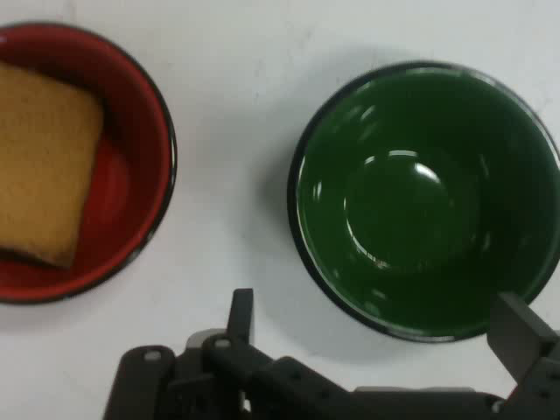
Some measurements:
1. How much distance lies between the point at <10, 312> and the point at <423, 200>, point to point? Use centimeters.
~25.4 centimeters
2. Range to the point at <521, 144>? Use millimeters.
~286 millimeters
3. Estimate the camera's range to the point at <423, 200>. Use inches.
~12.6 inches
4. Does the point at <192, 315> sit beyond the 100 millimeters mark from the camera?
Yes
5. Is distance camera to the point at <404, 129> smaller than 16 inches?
Yes
